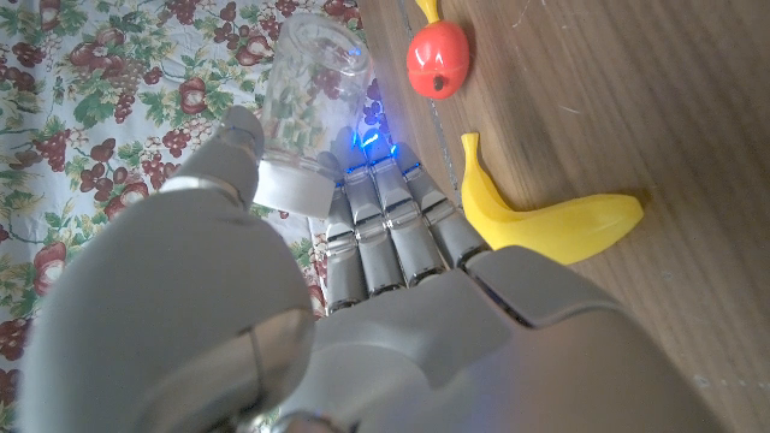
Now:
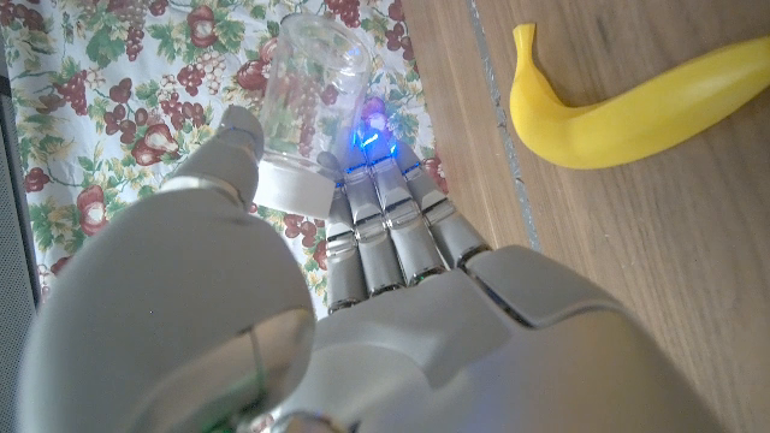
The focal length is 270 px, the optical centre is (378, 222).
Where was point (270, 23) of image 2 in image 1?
[258, 96]
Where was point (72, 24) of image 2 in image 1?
[64, 88]
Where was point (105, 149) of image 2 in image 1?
[76, 206]
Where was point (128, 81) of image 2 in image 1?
[112, 141]
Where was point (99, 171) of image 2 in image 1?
[65, 227]
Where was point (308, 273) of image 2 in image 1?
hidden
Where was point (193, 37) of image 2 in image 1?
[182, 105]
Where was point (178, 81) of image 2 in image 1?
[163, 143]
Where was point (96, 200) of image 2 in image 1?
[57, 257]
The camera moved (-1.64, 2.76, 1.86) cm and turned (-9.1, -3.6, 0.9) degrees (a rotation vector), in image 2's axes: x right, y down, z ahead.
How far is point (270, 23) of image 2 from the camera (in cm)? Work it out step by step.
Match in image 1: (258, 96)
Lens distortion: small, but non-square pixels can throw off triangulation
Depth by eye ~ 57.4 cm
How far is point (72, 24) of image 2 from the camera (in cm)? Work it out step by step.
Match in image 1: (64, 88)
Lens distortion: small, but non-square pixels can throw off triangulation
Depth by eye ~ 57.4 cm
